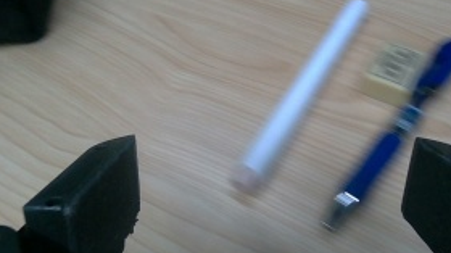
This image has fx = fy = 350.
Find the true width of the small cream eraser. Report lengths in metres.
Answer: 0.022
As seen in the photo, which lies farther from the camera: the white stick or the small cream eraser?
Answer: small cream eraser
